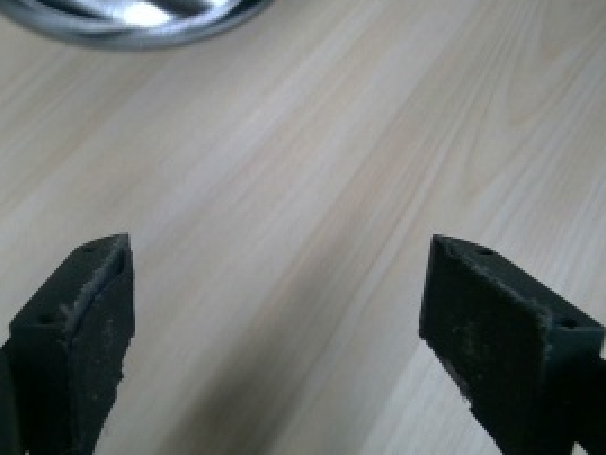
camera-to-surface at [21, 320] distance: 6.4cm
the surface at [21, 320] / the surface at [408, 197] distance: 14.0cm
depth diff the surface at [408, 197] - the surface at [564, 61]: -4.2cm
